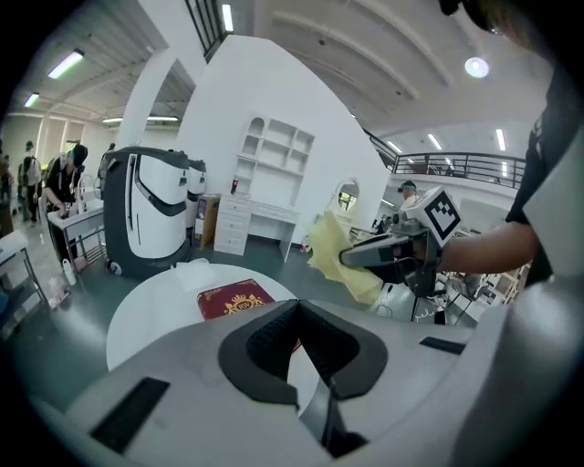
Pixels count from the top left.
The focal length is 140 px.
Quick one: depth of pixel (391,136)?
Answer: Pixel (391,136) sits 429.0 centimetres from the camera.
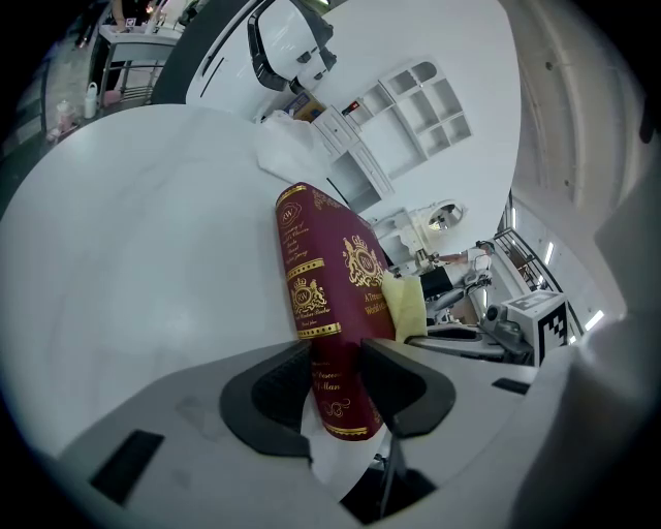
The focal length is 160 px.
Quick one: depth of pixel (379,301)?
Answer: Pixel (379,301) sits 15.9 centimetres from the camera.
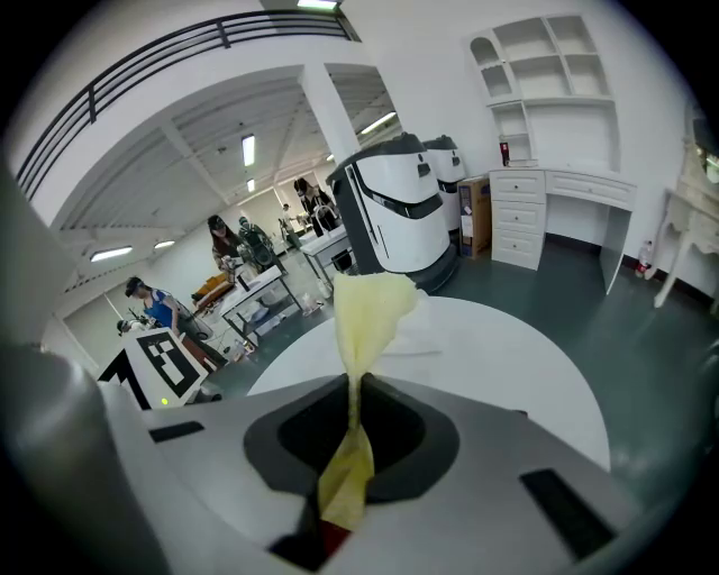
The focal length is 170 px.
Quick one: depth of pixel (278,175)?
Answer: Pixel (278,175) sits 441.4 centimetres from the camera.
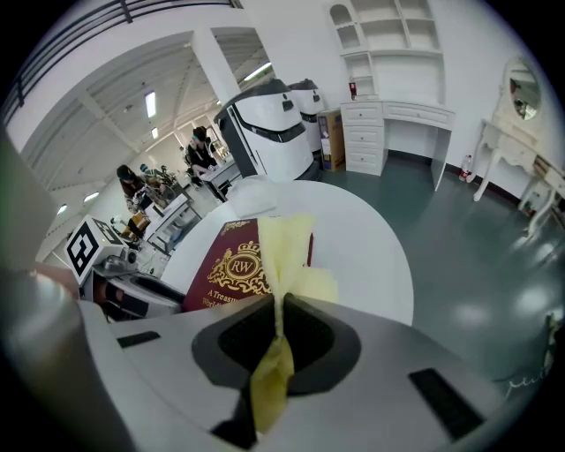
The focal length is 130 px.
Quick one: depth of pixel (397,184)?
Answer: Pixel (397,184) sits 104.4 centimetres from the camera.
